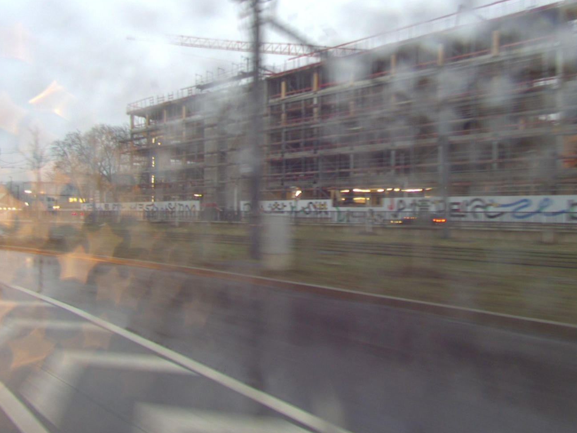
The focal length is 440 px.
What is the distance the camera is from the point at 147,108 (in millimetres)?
78582

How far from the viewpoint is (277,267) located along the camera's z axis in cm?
969

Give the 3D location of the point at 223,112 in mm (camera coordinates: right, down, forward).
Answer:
(-9842, -15387, 66888)

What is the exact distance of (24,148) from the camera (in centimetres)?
2179

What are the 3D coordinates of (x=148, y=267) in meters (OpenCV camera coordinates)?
(-3.55, 1.26, 11.37)

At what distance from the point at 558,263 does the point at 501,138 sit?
101 ft

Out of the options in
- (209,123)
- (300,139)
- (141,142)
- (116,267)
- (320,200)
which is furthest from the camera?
(141,142)

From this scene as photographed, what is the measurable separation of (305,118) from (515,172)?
26149mm

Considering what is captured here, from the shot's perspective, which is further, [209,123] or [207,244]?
[209,123]

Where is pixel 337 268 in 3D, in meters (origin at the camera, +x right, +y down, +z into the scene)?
(1.11, 1.15, 10.07)

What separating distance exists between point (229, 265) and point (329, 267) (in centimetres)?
236

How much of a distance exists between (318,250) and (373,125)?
131 feet

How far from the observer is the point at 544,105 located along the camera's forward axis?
4392 centimetres

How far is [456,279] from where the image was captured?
8.50 meters

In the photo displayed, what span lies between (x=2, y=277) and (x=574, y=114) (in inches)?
1863

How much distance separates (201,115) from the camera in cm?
6925

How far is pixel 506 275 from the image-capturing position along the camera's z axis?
994cm

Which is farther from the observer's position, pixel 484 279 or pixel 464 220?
pixel 464 220

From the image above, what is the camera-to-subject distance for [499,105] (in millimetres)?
43413

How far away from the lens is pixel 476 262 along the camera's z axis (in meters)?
13.2

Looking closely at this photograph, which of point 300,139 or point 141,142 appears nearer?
point 300,139

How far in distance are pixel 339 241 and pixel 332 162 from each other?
123 feet

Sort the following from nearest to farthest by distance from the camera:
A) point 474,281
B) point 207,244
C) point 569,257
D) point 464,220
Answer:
point 474,281
point 569,257
point 207,244
point 464,220
